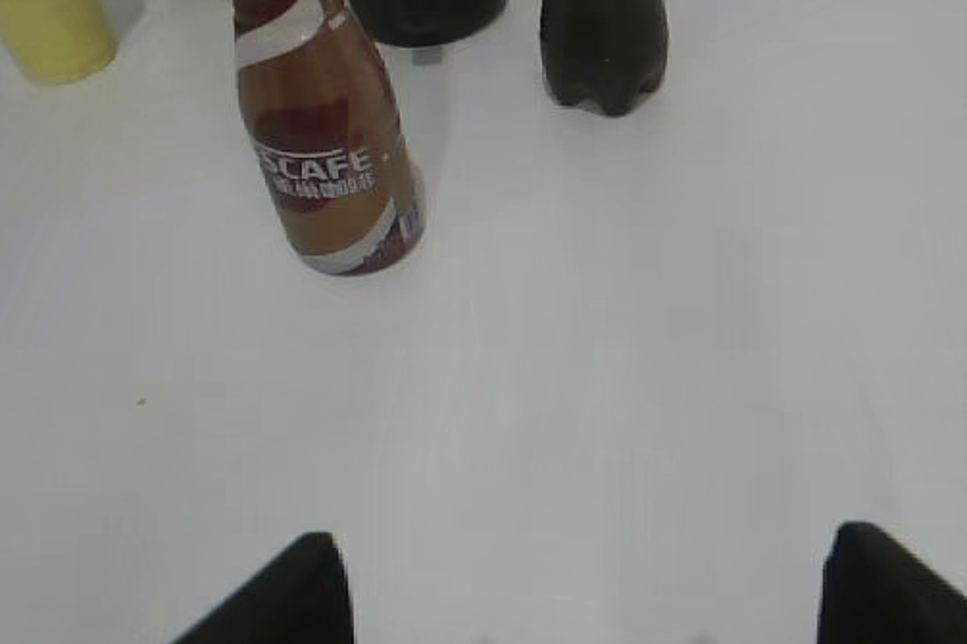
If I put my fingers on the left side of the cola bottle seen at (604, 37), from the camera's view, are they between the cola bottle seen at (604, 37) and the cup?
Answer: yes
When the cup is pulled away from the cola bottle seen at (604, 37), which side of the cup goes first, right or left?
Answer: left
